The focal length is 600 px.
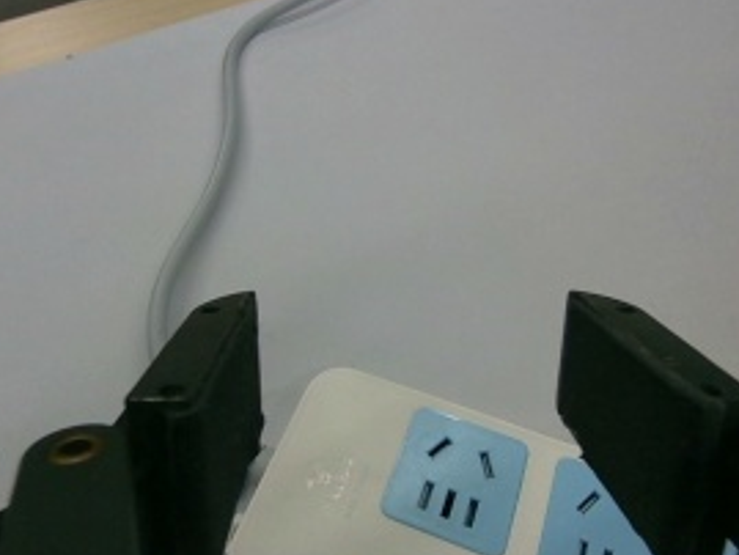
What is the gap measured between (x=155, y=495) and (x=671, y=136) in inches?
12.15

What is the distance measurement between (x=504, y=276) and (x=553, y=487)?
0.101 metres

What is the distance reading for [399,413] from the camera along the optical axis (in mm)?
176

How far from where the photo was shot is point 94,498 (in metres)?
0.060

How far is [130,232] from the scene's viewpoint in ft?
0.830

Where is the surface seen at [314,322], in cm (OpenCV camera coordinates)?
(-2.1, 1.8, 22.9)

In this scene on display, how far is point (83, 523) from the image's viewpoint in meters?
0.057

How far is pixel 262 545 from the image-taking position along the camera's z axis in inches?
6.00

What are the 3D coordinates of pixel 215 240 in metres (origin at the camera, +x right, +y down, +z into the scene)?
(-0.065, -0.016, 0.252)

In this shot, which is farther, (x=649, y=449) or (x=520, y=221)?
(x=520, y=221)

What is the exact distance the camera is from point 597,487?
0.163 m

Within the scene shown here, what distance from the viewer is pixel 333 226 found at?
0.259 meters

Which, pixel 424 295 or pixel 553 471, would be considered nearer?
pixel 553 471

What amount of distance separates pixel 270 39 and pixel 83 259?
172mm

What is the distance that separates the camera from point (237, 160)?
282 millimetres

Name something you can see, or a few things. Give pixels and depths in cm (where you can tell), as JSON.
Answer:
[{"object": "cable", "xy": [188, 234]}, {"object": "strip", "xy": [440, 512], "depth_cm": 15.9}]

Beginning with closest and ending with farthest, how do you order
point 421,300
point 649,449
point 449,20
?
point 649,449
point 421,300
point 449,20

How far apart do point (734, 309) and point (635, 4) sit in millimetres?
234
